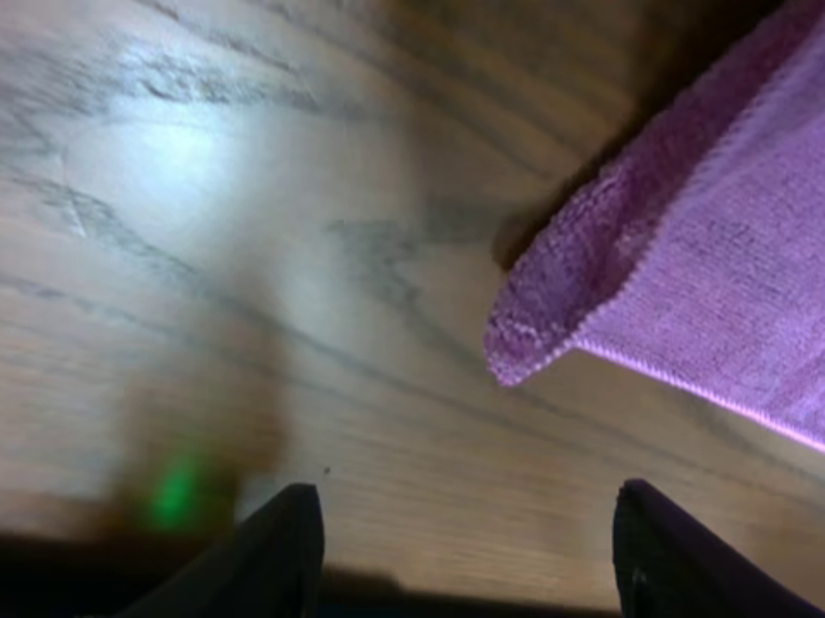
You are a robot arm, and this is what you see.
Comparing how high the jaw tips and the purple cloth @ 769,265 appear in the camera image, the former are lower.
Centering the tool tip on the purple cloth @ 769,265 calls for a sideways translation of 4 inches right.
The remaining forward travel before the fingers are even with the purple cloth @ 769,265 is 3 inches.
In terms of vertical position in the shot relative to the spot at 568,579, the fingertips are further up.
